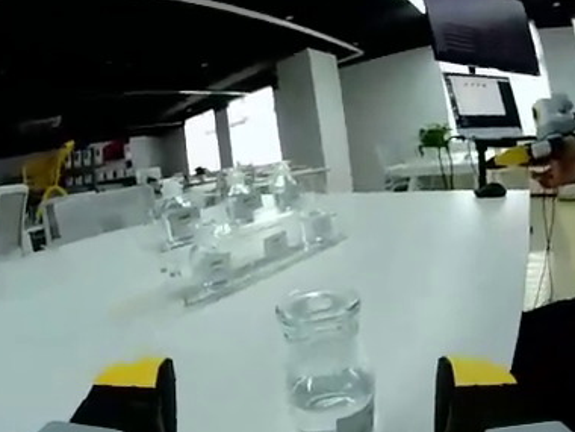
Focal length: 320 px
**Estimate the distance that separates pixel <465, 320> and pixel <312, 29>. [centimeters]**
447.0

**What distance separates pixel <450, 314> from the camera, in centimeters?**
26.3

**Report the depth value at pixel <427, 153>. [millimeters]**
2918

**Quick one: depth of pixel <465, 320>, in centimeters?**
24.7

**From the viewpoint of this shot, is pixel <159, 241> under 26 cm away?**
No.

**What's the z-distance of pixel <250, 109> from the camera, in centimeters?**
564.1

